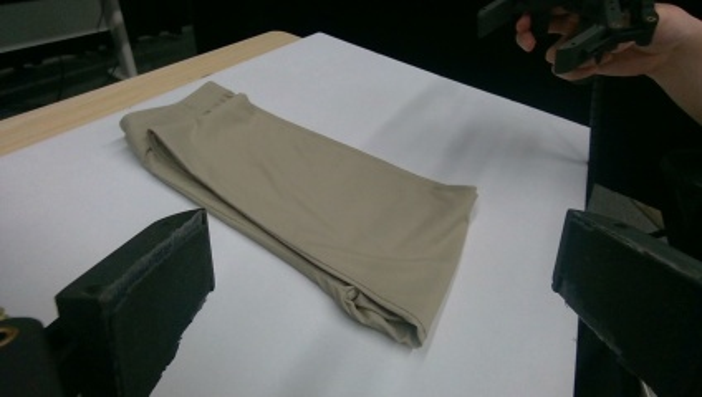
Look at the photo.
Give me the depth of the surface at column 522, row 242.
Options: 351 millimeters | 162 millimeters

351 millimeters

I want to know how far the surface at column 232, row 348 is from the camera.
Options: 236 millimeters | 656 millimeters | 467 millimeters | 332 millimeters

236 millimeters

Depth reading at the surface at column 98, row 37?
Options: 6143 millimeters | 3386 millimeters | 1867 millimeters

1867 millimeters

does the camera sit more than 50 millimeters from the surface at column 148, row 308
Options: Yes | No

Yes

